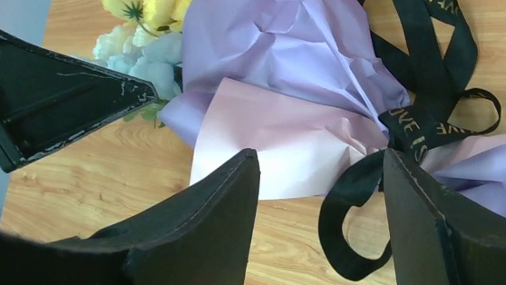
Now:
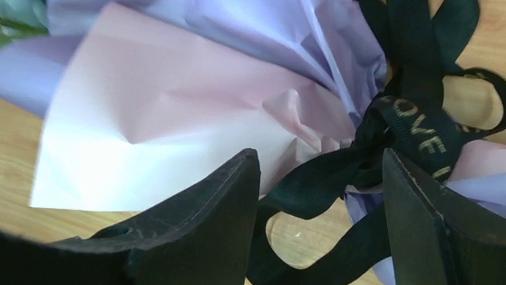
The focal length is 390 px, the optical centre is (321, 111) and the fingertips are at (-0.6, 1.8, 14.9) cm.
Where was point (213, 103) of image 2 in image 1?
[292, 130]
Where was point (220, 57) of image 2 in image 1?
[293, 104]
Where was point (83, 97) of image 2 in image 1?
[215, 133]
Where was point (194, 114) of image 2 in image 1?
[281, 137]
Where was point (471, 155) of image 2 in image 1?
[464, 146]
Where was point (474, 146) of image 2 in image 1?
[467, 140]
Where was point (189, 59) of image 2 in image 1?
[274, 106]
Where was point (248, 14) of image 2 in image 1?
[309, 74]
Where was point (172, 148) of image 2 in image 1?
[270, 158]
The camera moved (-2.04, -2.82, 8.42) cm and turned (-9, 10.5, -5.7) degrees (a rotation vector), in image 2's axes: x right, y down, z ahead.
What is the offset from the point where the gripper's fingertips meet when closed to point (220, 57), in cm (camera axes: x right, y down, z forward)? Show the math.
Same point in image 1: (293, 104)
Lens distortion: small
With the camera's turn undone = (293, 104) rotated by (9, -10.5, 5.7) degrees = (222, 34)
Parallax in y = 34 − 57 = -23 px
Pixels from centre = 34 − 111 = -77 px
Depth = (focal length × move down − pixels from centre × move ahead) / parallax = (390 × (-2.82) − (-77) × 8.42) / (-23) = (-1099.8 − (-648.34)) / (-23) = -451.46 / (-23) = 19.6 cm
Right of the camera = (x − centre x) × depth / focal length = (220 − 321) × 19.6 / 390 = -5.1 cm
Down from the camera = (y − centre y) × depth / focal length = (57 − 111) × 19.6 / 390 = -2.7 cm
From the fingertips = (right, down, depth) − fingertips = (-5.1, -2.7, 19.6) − (-0.6, 1.8, 14.9) = (-4.5, -4.5, 4.7) cm
Between the fingers? no
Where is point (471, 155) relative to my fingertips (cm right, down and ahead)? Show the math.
Same point in image 1: (464, 146)
Lens distortion: small
With the camera's turn undone = (464, 146) rotated by (9, -10.5, 5.7) degrees = (386, 94)
Parallax in x = 386 − 471 = -85 px
Pixels from centre = 386 − 321 = 65 px
Depth = (focal length × move right − pixels from centre × move ahead) / parallax = (390 × (-2.04) − 65 × 8.42) / (-85) = (-795.6 − 547.3) / (-85) = -1342.9 / (-85) = 15.8 cm
Right of the camera = (x − centre x) × depth / focal length = (471 − 321) × 15.8 / 390 = 6.1 cm
Down from the camera = (y − centre y) × depth / focal length = (155 − 111) × 15.8 / 390 = 1.8 cm
From the fingertips = (right, down, depth) − fingertips = (6.1, 1.8, 15.8) − (-0.6, 1.8, 14.9) = (6.7, 0.0, 0.9) cm
Between the fingers? no
